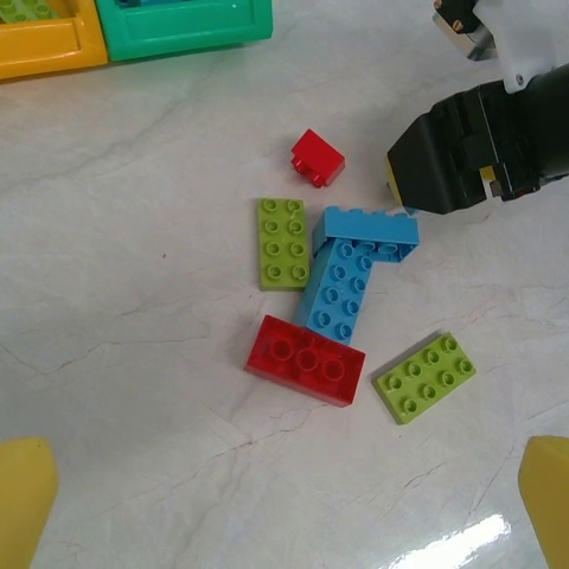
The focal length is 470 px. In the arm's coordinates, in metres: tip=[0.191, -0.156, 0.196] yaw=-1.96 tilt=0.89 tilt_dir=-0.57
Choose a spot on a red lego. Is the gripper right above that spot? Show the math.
Red lego: at (292, 356)
Spot straight below the gripper: (213, 479)
Gap right in the picture ≈ 0.040 m
Gap up in the picture ≈ 0.066 m
Picture right, in the arm's axes = (cos(yaw), sin(yaw)) = (cos(-1.96), sin(-1.96)) = (-0.379, -0.925)
Picture up, in the arm's axes = (-sin(yaw), cos(yaw)) = (0.925, -0.379)
Move = gap right × picture right + gap up × picture up = 0.040 × (-0.379, -0.925) + 0.066 × (0.925, -0.379) = (0.046, -0.062) m
New position = tip + move = (0.191, -0.156) + (0.046, -0.062) = (0.237, -0.218) m
Distance to move = √(0.046² + (-0.062)²) = 0.077 m
Lined up (within 0.02 m)? 0.077 ≥ 0.02, so no
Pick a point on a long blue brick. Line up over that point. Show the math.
Long blue brick: at (333, 295)
Spot straight below the gripper: (213, 479)
Gap right in the picture ≈ 0.065 m
Gap up in the picture ≈ 0.103 m
Picture right, in the arm's axes = (cos(yaw), sin(yaw)) = (cos(-1.96), sin(-1.96)) = (-0.379, -0.925)
Picture up, in the arm's axes = (-sin(yaw), cos(yaw)) = (0.925, -0.379)
Move = gap right × picture right + gap up × picture up = 0.065 × (-0.379, -0.925) + 0.103 × (0.925, -0.379) = (0.071, -0.099) m
New position = tip + move = (0.191, -0.156) + (0.071, -0.099) = (0.262, -0.255) m
Distance to move = √(0.071² + (-0.099)²) = 0.122 m
Lined up already (within 0.02 m)? 0.122 ≥ 0.02, so no
